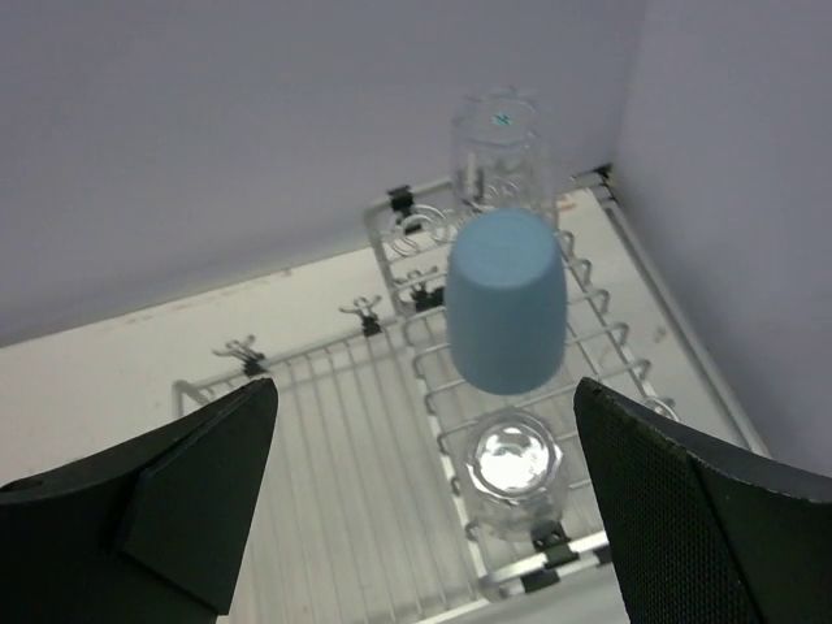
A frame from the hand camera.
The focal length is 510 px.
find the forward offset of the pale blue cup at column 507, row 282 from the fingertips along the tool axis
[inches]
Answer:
3.6
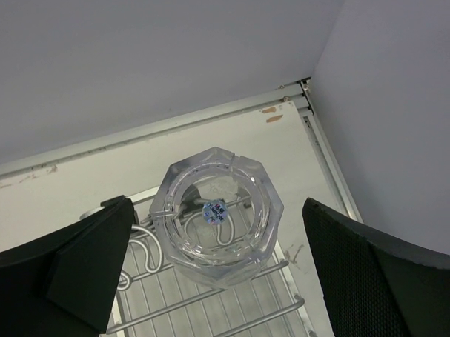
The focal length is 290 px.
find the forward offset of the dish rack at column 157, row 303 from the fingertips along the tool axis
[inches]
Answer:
1.4
